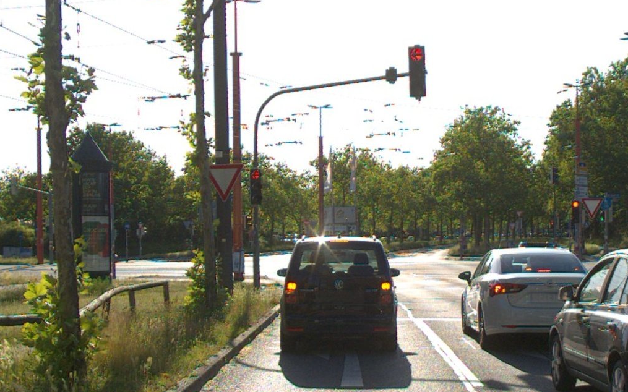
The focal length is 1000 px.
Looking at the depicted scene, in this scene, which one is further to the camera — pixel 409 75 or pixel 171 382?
pixel 409 75

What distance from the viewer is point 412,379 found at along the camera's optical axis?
11.4 metres

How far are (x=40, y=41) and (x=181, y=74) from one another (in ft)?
30.7

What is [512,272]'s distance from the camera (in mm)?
14618

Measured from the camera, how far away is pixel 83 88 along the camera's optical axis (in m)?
9.96

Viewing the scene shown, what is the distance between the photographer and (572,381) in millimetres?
10568

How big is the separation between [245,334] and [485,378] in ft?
17.1

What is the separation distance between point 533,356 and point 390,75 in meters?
10.8

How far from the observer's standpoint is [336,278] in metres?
14.1

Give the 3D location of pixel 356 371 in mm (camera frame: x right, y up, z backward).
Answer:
(522, -2045, -12086)

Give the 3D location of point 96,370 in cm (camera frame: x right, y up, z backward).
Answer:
(-215, -165, -992)

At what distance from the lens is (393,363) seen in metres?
12.9

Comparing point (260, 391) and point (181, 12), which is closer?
point (260, 391)

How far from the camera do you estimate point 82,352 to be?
959 cm

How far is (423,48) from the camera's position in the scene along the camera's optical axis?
75.8 ft

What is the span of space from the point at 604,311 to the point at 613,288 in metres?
0.25

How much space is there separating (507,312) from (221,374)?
4590 mm

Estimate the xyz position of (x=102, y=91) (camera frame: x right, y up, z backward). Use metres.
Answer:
(-2.11, 0.99, -10.10)

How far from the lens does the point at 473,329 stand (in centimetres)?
1759

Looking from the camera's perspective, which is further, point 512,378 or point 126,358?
point 512,378

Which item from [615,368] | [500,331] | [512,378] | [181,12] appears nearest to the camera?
[615,368]

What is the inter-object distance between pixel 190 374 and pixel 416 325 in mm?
8908

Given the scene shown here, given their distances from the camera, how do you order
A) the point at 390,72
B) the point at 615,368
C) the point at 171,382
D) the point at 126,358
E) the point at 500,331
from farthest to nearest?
the point at 390,72 > the point at 500,331 > the point at 126,358 > the point at 171,382 > the point at 615,368
